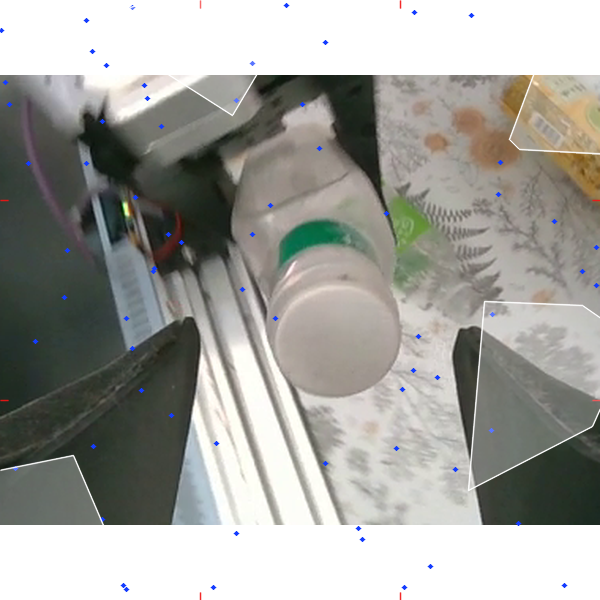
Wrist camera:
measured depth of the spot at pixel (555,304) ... 50.4 centimeters
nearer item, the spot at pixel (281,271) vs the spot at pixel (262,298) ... The spot at pixel (281,271)
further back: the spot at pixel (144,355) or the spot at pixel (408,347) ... The spot at pixel (408,347)
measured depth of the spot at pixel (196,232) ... 60.4 centimeters
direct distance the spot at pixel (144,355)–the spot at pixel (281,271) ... 8.8 centimeters
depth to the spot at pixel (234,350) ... 56.1 centimeters
